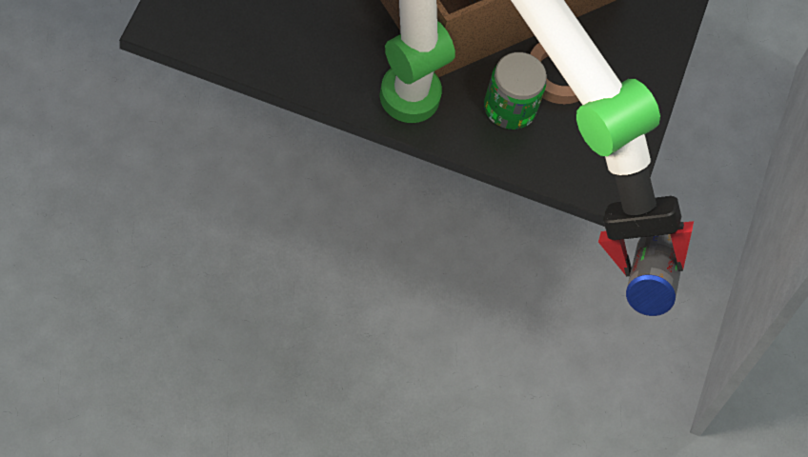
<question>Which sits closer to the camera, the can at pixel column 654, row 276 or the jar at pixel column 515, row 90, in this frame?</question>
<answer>the can</answer>
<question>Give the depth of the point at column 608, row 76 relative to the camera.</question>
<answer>2.22 meters</answer>
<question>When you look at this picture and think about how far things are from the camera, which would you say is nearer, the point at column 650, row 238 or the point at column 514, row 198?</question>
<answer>the point at column 650, row 238</answer>
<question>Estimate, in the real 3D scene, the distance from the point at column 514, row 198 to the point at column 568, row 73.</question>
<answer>1.20 meters</answer>
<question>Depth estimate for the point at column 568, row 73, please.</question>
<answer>2.23 meters</answer>
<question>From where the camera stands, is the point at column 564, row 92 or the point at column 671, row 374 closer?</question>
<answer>the point at column 564, row 92</answer>
